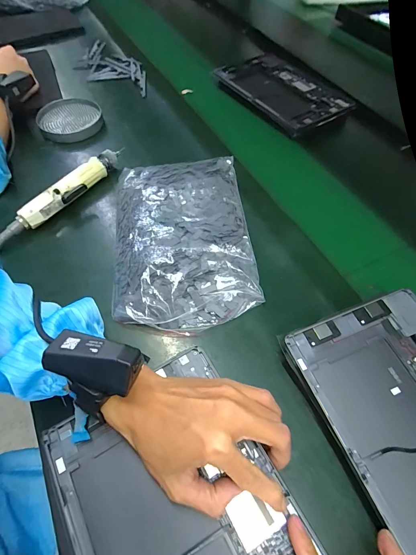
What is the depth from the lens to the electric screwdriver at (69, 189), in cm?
46.9
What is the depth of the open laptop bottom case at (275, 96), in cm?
63.5
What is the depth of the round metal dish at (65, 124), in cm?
57.6
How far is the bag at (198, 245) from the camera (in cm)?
42.2
